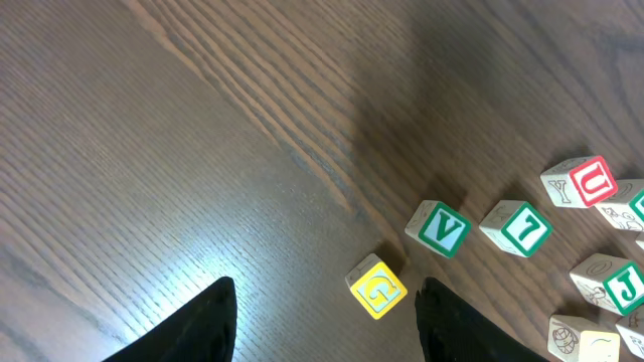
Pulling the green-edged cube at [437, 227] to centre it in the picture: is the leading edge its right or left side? Left.
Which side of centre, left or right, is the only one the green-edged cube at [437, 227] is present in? Right.
